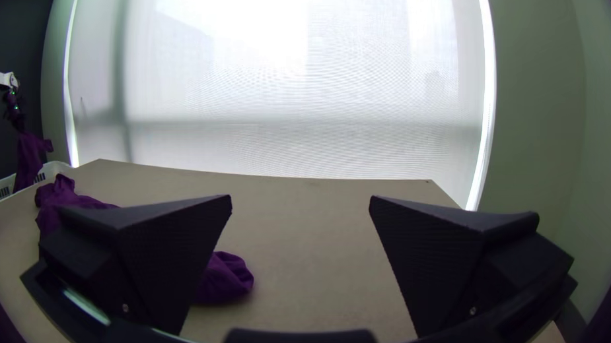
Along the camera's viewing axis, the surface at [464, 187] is 26 inches out.
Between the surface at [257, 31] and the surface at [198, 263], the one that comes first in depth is the surface at [198, 263].
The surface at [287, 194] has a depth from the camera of 19 inches.
